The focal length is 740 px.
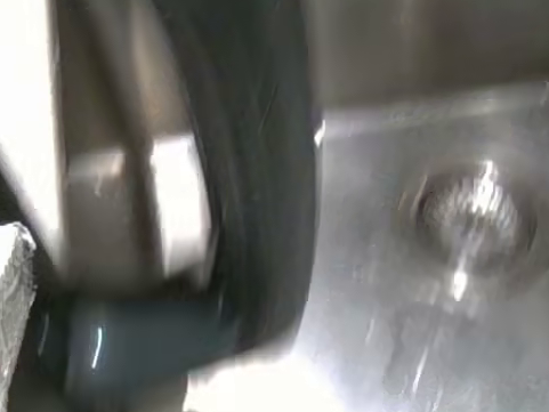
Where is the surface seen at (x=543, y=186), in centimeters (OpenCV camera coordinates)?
(20.1, -1.3, 57.0)

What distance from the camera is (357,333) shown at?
19.83 inches

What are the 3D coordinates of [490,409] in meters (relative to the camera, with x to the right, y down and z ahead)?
(0.139, 0.132, 0.477)

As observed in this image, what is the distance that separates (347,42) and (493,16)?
0.104m

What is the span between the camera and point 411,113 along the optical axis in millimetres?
601

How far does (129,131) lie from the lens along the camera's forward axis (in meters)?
0.548

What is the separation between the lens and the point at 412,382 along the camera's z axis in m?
0.486

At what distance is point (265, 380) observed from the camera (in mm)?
483

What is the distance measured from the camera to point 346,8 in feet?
1.672

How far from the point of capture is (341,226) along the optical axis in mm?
548

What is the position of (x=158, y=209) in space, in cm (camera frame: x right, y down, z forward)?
(-8.7, 0.4, 55.0)

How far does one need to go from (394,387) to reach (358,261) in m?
0.095

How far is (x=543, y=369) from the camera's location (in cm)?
49.2

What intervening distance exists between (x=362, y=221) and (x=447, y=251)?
0.212 ft

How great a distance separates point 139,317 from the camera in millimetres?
163
